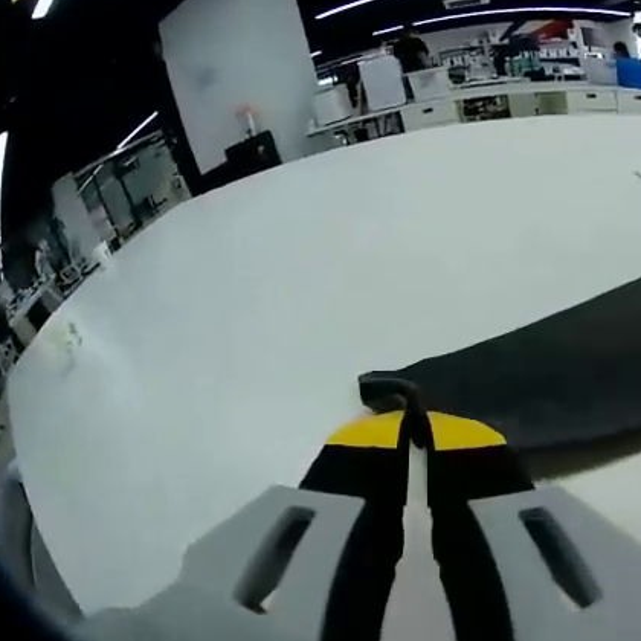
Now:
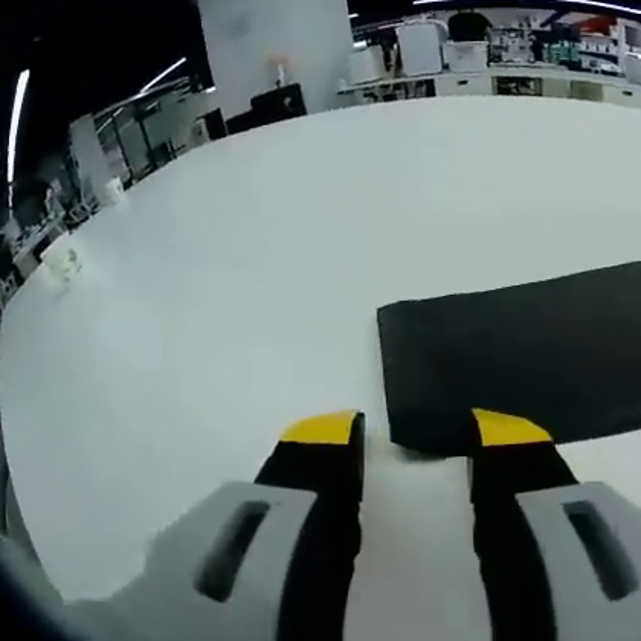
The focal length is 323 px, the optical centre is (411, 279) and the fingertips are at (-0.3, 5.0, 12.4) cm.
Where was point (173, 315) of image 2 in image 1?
[175, 381]
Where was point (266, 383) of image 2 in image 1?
[266, 435]
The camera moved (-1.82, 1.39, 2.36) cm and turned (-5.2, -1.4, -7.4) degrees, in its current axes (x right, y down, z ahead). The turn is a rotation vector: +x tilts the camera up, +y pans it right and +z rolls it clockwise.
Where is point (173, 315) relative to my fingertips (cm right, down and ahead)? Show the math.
Same point in image 1: (175, 381)
Lens distortion: too large to triangulate
Estimated depth ≈ 22.7 cm
Right of the camera ≈ -21.0 cm
Down from the camera ≈ 3.1 cm
Offset = (right, down, depth) - fingertips = (-21.0, 3.1, 22.7) - (-0.3, 5.0, 12.4) = (-20.7, -1.9, 10.3) cm
Would closing now pinch that exact spot? no
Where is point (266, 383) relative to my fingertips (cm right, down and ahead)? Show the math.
Same point in image 1: (266, 435)
Lens distortion: too large to triangulate
Estimated depth ≈ 16.5 cm
Right of the camera ≈ -8.3 cm
Down from the camera ≈ 6.0 cm
Offset = (right, down, depth) - fingertips = (-8.3, 6.0, 16.5) - (-0.3, 5.0, 12.4) = (-8.0, 1.0, 4.1) cm
Would closing now pinch that exact spot? no
